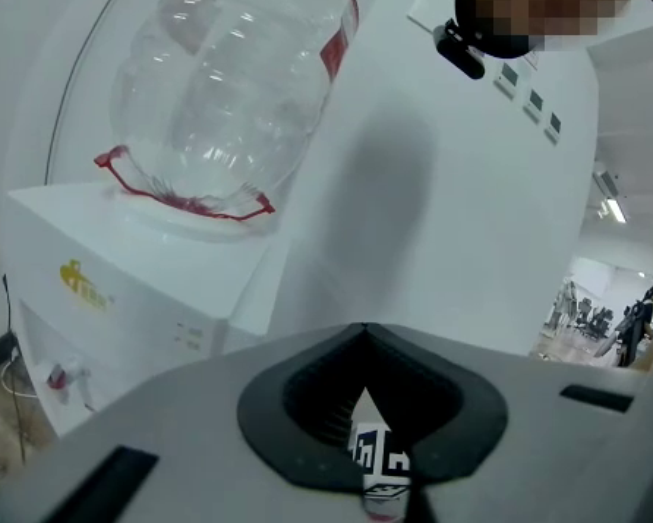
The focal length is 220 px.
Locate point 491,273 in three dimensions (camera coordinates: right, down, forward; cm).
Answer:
(44.1, 4.9, 50.5)

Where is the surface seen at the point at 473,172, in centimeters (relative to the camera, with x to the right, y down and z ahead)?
(34.3, -20.2, 41.7)

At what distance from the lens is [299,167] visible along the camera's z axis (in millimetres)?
386

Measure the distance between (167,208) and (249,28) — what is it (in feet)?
0.735

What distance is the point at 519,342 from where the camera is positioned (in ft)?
2.030

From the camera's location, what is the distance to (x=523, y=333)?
2.001 ft

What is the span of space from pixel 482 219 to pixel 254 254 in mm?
513

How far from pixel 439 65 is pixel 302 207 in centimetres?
45.2

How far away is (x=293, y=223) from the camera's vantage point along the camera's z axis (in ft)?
1.373

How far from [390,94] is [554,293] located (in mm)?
911

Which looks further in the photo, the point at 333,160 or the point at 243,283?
the point at 333,160

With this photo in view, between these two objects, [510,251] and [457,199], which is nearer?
[457,199]

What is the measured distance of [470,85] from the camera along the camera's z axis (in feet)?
1.143

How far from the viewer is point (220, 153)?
0.265 m

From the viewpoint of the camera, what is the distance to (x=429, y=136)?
1.261 feet

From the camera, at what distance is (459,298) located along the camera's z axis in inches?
20.23

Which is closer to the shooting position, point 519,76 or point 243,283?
point 243,283

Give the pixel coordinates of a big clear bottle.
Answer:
[256,53]
